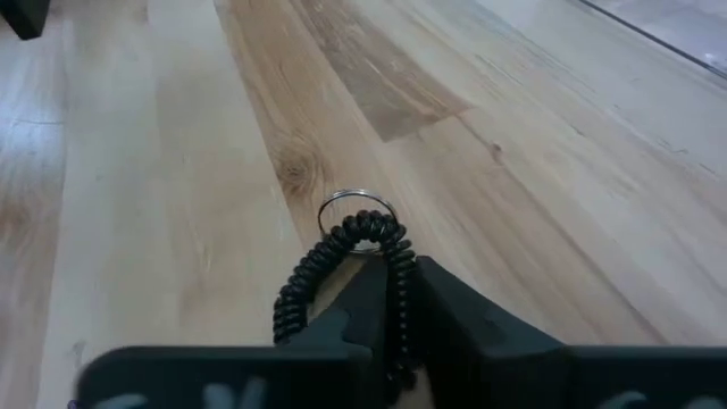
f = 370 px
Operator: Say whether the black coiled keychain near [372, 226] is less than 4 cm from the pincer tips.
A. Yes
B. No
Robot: A.
